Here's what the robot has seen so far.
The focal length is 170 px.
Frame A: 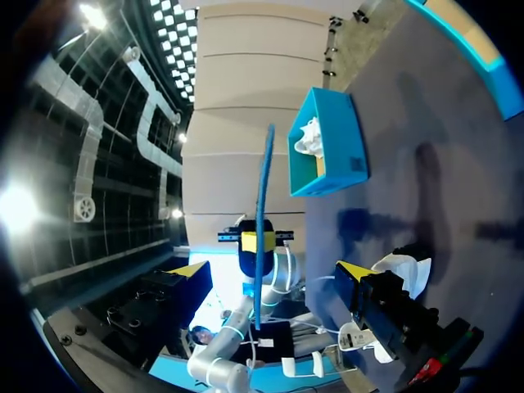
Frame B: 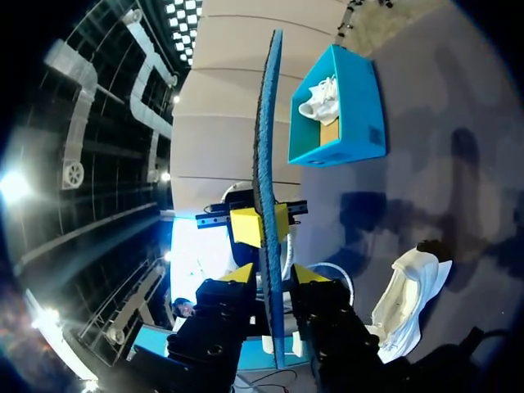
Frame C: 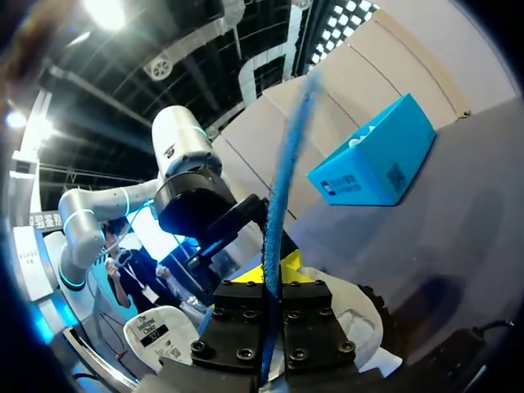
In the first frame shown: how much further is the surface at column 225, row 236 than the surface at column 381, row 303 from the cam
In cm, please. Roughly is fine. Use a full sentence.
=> The depth of the surface at column 225, row 236 exceeds that of the surface at column 381, row 303 by 24 cm.
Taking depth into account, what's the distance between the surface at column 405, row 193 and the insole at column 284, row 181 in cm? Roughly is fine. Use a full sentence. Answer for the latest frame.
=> The insole at column 284, row 181 lies at a distance from the surface at column 405, row 193 of about 32 cm.
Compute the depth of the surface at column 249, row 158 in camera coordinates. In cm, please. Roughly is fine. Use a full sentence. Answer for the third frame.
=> The surface at column 249, row 158 lies at roughly 185 cm from the camera.
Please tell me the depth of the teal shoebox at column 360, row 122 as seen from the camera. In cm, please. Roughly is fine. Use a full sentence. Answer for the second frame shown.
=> The teal shoebox at column 360, row 122 lies at roughly 31 cm from the camera.
